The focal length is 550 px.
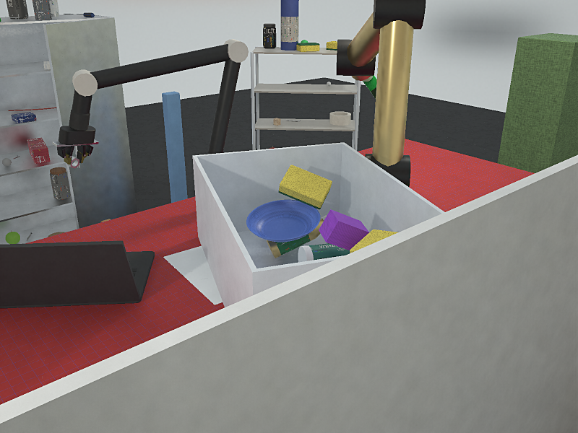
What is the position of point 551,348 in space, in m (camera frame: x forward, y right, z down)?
(1.170, 0.558, 0.282)

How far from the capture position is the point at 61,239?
1415 mm

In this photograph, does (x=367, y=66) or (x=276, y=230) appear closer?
(x=276, y=230)

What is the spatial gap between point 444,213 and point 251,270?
294 mm

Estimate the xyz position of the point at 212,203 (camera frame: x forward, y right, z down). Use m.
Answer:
(1.121, -0.155, -0.026)

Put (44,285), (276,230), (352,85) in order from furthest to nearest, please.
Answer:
1. (352,85)
2. (276,230)
3. (44,285)

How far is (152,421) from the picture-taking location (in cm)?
48.9

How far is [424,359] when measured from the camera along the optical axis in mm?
798

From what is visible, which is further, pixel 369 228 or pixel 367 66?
pixel 367 66

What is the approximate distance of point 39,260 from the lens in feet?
3.32

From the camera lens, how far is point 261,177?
1413 millimetres

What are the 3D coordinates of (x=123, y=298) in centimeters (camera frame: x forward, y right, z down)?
(113.0, -34.0, 16.8)

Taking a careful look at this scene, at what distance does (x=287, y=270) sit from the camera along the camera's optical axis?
0.84 meters

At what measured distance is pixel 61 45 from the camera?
2347mm

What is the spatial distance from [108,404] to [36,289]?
720mm

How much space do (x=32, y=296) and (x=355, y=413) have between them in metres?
0.72

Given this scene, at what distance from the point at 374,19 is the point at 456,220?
789mm

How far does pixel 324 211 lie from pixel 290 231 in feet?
0.81

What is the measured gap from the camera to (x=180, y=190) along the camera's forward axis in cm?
291.4

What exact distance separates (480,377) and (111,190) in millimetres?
2254

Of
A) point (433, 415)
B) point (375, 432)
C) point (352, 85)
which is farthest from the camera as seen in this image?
point (352, 85)

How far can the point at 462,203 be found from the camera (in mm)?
1654

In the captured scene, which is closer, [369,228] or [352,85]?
[369,228]
